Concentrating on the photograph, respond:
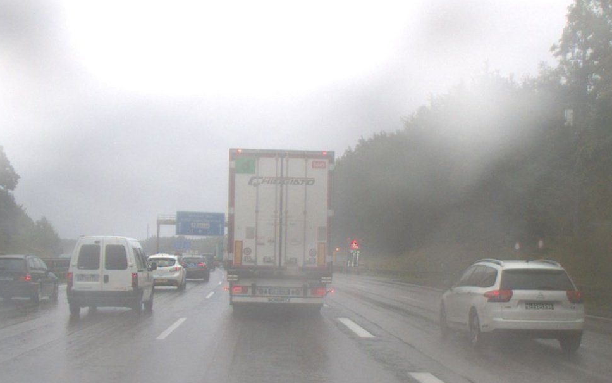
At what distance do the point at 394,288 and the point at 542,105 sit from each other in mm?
31972

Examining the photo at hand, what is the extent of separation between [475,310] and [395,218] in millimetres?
7489

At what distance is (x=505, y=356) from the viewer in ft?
51.8

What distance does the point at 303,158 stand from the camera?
25.0 metres

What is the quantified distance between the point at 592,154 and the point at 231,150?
27.0 m

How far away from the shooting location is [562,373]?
15.7 meters

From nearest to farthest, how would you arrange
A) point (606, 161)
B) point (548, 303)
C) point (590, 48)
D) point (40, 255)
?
point (548, 303)
point (40, 255)
point (606, 161)
point (590, 48)

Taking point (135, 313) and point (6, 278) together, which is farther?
point (6, 278)

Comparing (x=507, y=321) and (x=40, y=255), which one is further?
(x=40, y=255)

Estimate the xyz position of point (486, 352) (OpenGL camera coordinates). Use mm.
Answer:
(2844, -2426, -16007)

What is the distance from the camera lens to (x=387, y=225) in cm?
2491

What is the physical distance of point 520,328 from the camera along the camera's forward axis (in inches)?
621

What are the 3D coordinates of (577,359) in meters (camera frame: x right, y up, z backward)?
(4.19, -2.47, -15.70)

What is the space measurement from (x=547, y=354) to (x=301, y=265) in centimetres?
986

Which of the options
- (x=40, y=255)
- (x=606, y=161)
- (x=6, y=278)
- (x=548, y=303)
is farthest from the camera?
(x=606, y=161)

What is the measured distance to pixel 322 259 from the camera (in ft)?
81.8

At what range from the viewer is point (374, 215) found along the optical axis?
81.8 feet

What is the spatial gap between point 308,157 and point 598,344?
10.5 m

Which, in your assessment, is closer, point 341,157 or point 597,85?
point 341,157

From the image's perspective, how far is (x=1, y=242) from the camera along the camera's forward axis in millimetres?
29297

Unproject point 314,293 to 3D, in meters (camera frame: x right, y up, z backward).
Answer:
(0.21, -2.38, -25.00)

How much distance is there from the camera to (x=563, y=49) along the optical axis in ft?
177

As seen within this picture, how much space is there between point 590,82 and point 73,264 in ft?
123
